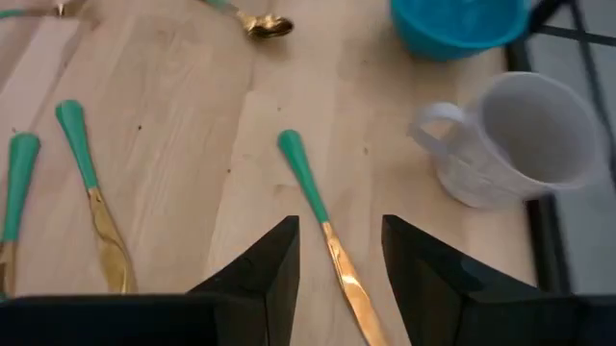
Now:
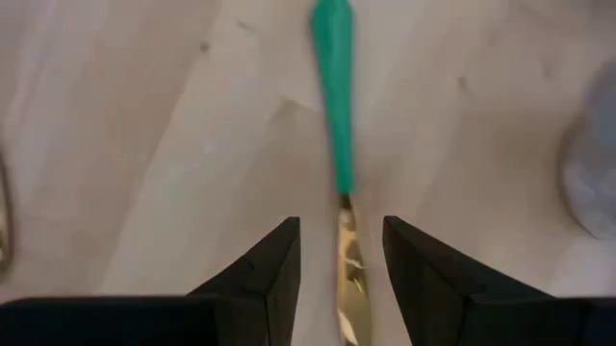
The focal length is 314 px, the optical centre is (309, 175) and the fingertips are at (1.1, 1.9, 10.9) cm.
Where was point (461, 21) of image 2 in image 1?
[353, 122]
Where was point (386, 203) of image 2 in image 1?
[351, 220]
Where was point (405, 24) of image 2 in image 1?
[326, 130]
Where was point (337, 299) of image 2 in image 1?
[345, 294]
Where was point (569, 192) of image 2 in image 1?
[447, 187]
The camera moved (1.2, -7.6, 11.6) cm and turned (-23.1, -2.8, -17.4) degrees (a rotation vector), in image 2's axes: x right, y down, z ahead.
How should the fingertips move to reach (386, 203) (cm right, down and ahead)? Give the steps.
Match in image 1: (351, 220)
Lens distortion: small
With the camera's turn undone = (351, 220) rotated by (23.1, 2.8, 17.4) degrees = (371, 107)
Disparity in y = 107 - 203 = -96 px
Pixels from centre = 107 - 175 = -68 px
Depth = (focal length * move down - pixels from centre * move ahead) / disparity = (314 * (-7.6) - (-68) * 11.6) / (-96) = (-2386.4 - (-788.8)) / (-96) = -1597.6 / (-96) = 16.6 cm
Right of the camera = (x - centre x) * depth / focal length = (386 - 309) * 16.6 / 314 = 4.1 cm
Down from the camera = (y - centre y) * depth / focal length = (203 - 175) * 16.6 / 314 = 1.5 cm
From the fingertips = (right, down, depth) - fingertips = (4.1, 1.5, 16.6) - (1.1, 1.9, 10.9) = (3.0, -0.4, 5.7) cm
Between the fingers? no
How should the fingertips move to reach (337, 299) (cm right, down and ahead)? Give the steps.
Match in image 1: (345, 294)
Lens distortion: small
With the camera's turn undone = (345, 294) rotated by (23.1, 2.8, 17.4) degrees = (341, 171)
Disparity in y = 171 - 299 = -128 px
Pixels from centre = 171 - 175 = -4 px
Depth = (focal length * move down - pixels from centre * move ahead) / disparity = (314 * (-7.6) - (-4) * 11.6) / (-128) = (-2386.4 - (-46.4)) / (-128) = -2340 / (-128) = 18.3 cm
Right of the camera = (x - centre x) * depth / focal length = (337 - 309) * 18.3 / 314 = 1.6 cm
Down from the camera = (y - centre y) * depth / focal length = (299 - 175) * 18.3 / 314 = 7.2 cm
From the fingertips = (right, down, depth) - fingertips = (1.6, 7.2, 18.3) - (1.1, 1.9, 10.9) = (0.5, 5.3, 7.4) cm
Between the fingers? no
